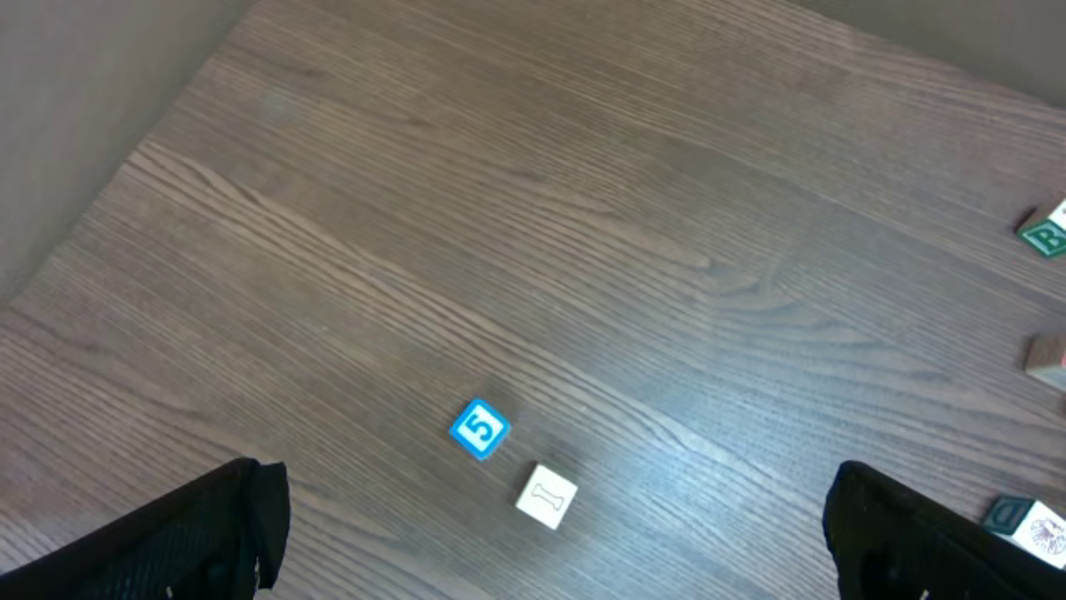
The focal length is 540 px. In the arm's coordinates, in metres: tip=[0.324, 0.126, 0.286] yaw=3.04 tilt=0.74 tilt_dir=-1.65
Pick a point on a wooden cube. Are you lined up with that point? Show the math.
Wooden cube: pixel (1038, 367)
Spot straight below the gripper: (539, 470)
Offset right in the image ≈ 0.347 m
Offset up in the image ≈ 0.072 m
Image right, in the arm's axes = (cos(yaw), sin(yaw)) = (cos(3.04), sin(3.04)) = (-0.995, 0.101)
Image up, in the arm's axes = (-sin(yaw), cos(yaw)) = (-0.101, -0.995)
Move = offset right * image right + offset up * image up = 0.347 * (-0.995, 0.101) + 0.072 * (-0.101, -0.995) = (-0.353, -0.037) m
New position = tip + move = (0.324, 0.126) + (-0.353, -0.037) = (-0.029, 0.089) m
Distance to move = sqrt((-0.353)^2 + (-0.037)^2) = 0.355 m
Lined up (within 0.02 m)? 0.355 >= 0.02, so no
